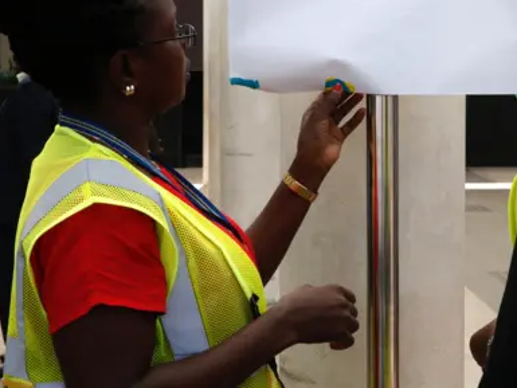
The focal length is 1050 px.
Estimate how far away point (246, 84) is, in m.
2.024
